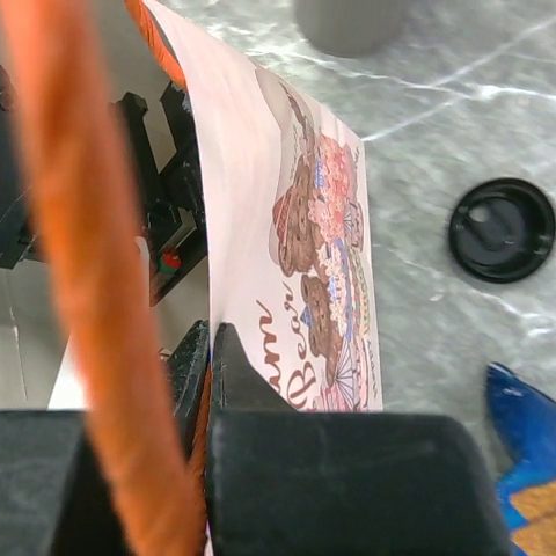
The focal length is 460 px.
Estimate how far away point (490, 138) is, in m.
0.40
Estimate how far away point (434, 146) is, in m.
0.40
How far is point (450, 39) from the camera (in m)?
0.40
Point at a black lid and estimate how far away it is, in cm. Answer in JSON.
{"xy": [502, 226], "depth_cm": 39.6}
